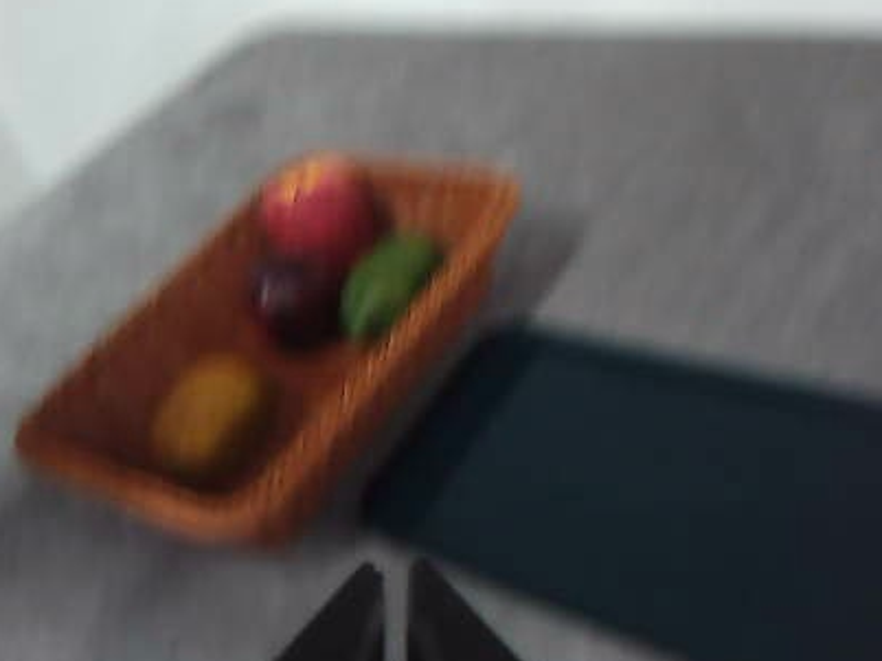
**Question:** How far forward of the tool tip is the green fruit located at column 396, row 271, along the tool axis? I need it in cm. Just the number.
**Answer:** 43.3

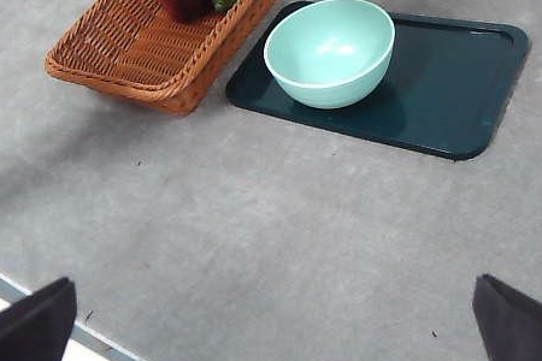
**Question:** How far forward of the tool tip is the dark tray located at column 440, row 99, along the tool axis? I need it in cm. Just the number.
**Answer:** 37.4

